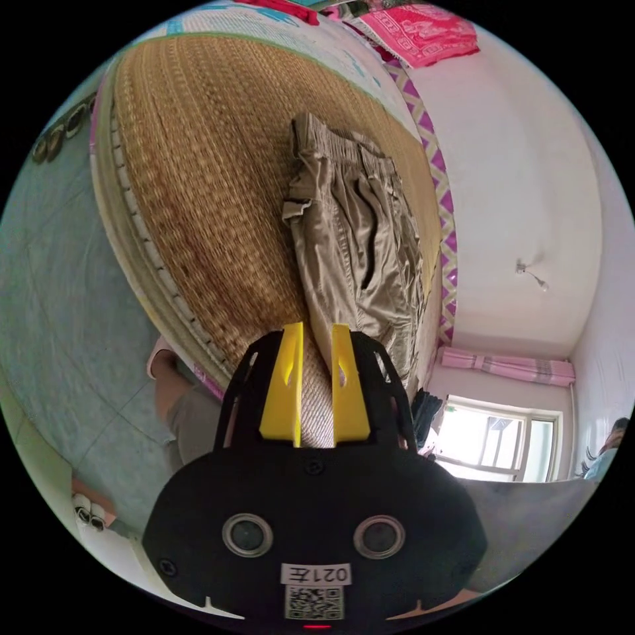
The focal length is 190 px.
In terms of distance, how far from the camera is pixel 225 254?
0.143 meters

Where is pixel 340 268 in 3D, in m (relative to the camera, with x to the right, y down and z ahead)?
(0.026, -0.068, 0.226)

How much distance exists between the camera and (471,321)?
7.250 ft

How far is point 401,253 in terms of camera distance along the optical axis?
46.6cm

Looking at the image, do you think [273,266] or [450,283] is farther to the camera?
[450,283]

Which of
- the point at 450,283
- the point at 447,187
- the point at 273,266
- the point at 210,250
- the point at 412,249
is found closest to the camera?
the point at 210,250

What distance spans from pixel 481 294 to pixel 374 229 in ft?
8.640

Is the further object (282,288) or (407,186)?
(407,186)

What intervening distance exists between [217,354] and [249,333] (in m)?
0.035

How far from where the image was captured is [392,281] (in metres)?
0.366

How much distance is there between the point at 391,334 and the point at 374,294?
125mm

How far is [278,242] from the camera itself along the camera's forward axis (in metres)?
0.189

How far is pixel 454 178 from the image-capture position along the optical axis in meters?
1.241

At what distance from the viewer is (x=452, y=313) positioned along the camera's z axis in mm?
2301

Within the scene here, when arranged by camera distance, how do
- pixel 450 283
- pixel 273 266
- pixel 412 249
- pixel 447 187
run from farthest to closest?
1. pixel 450 283
2. pixel 447 187
3. pixel 412 249
4. pixel 273 266

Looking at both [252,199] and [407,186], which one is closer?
[252,199]

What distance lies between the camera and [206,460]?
0.045m

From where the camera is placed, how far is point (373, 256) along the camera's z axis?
28.4cm

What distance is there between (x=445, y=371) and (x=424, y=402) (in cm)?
168.5

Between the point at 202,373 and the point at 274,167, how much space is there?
0.237 m

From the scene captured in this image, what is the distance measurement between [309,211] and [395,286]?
0.892 ft

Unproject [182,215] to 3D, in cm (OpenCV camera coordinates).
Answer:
(-10.5, -8.2, 10.5)

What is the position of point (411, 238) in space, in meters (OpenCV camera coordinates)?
(0.287, -0.264, 0.506)
